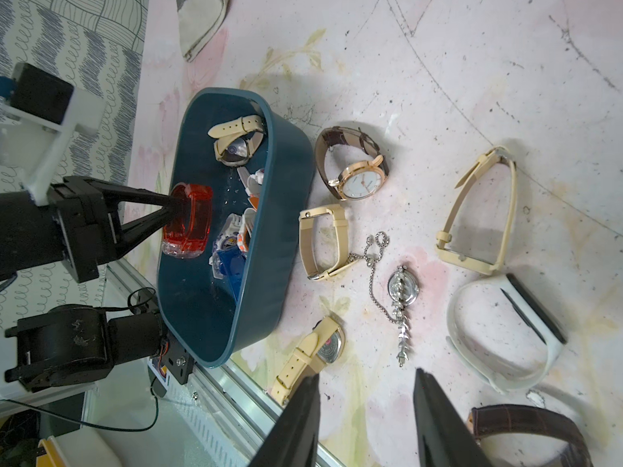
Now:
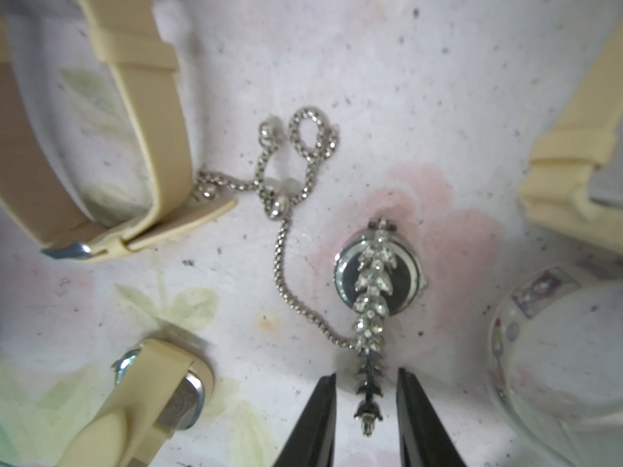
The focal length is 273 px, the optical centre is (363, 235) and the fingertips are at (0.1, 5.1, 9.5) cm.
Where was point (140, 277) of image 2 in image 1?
[327, 292]
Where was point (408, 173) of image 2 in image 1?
[411, 249]
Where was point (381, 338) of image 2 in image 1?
[405, 317]
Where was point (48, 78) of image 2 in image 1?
[317, 230]
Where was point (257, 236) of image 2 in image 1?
[364, 275]
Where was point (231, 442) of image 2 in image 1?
[347, 381]
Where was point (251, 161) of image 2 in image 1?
[363, 248]
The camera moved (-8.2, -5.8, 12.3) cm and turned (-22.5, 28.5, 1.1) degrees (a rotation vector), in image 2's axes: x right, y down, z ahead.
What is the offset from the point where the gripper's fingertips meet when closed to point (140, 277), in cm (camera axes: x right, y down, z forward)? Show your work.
Same point in image 1: (327, 292)
Lens distortion: small
Without the rotation = (327, 292) rotated by (22.5, -28.5, -1.1) degrees = (164, 184)
Parallax in y = 184 - 277 = -93 px
Pixels from centre = 184 - 235 = -51 px
Depth = (focal length * move down - pixels from centre * move ahead) / parallax = (273 * (-5.8) - (-51) * 12.3) / (-93) = (-1583.4 - (-627.3)) / (-93) = -956.1 / (-93) = 10.3 cm
Right of the camera = (x - centre x) * depth / focal length = (140 - 363) * 10.3 / 273 = -8.4 cm
Down from the camera = (y - centre y) * depth / focal length = (277 - 235) * 10.3 / 273 = 1.6 cm
From the fingertips = (right, down, depth) - fingertips = (-8.4, 1.6, 10.3) - (0.1, 5.1, 9.5) = (-8.5, -3.5, 0.8) cm
Between the fingers? no
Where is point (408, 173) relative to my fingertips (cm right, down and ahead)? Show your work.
Same point in image 1: (411, 249)
Lens distortion: small
Without the rotation = (411, 249) rotated by (22.5, -28.5, -1.1) degrees = (267, 134)
Parallax in x = 267 - 408 = -141 px
Pixels from centre = 267 - 363 = -96 px
Depth = (focal length * move right - pixels from centre * move ahead) / parallax = (273 * (-8.2) - (-96) * 12.3) / (-141) = (-2238.6 - (-1180.8)) / (-141) = -1057.8 / (-141) = 7.5 cm
Right of the camera = (x - centre x) * depth / focal length = (408 - 363) * 7.5 / 273 = 1.2 cm
Down from the camera = (y - centre y) * depth / focal length = (173 - 235) * 7.5 / 273 = -1.7 cm
From the fingertips = (right, down, depth) - fingertips = (1.2, -1.7, 7.5) - (0.1, 5.1, 9.5) = (1.1, -6.8, -2.0) cm
Between the fingers? no
